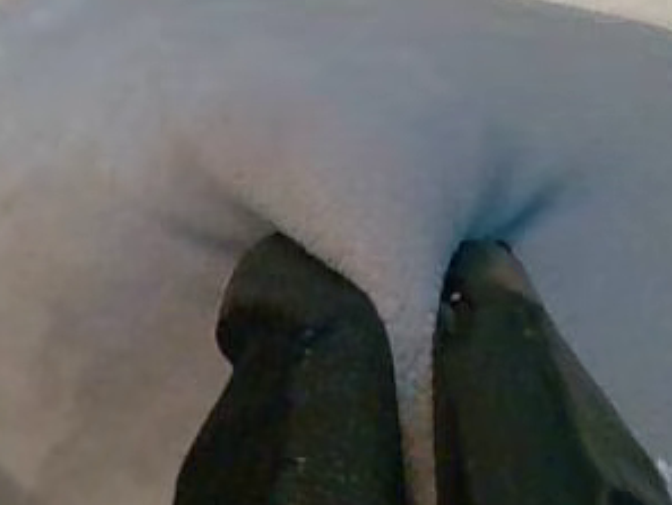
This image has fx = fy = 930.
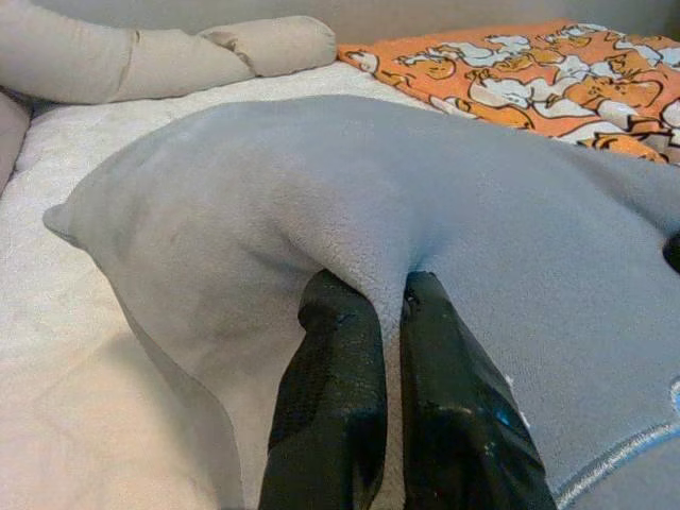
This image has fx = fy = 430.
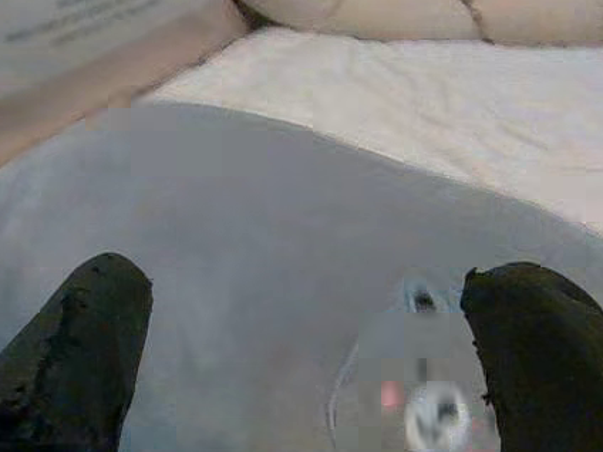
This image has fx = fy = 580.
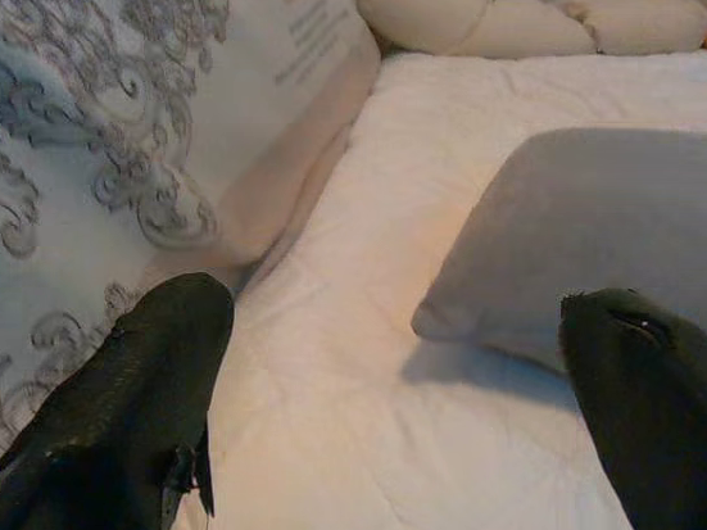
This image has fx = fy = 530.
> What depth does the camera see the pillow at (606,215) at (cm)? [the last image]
32.3 centimetres.
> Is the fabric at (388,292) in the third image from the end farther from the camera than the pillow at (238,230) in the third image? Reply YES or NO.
NO.
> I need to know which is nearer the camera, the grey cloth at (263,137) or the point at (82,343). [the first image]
The grey cloth at (263,137).
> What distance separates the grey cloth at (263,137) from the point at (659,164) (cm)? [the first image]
6.5 centimetres.
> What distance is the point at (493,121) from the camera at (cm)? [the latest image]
79.7 centimetres.
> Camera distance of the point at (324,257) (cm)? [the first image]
8.2 centimetres.
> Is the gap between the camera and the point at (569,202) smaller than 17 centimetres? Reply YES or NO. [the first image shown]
YES.
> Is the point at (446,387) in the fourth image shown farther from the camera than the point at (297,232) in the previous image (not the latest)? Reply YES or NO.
YES.
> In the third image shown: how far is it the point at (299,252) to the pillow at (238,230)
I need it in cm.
3.1 centimetres.
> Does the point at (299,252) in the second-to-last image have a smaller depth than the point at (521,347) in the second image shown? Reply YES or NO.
NO.
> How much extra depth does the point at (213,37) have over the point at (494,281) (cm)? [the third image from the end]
86.4 centimetres.
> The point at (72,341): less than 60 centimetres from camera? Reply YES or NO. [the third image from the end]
YES.
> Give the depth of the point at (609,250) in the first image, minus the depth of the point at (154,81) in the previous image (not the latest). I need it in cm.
-76.1 centimetres.
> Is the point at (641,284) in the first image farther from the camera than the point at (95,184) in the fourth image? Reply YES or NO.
NO.
